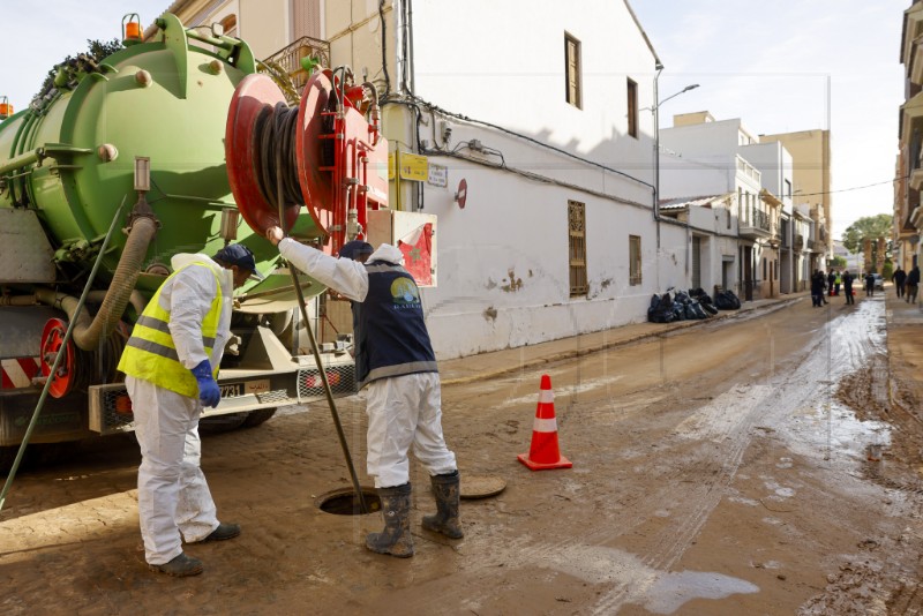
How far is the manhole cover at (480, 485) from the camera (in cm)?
435.2
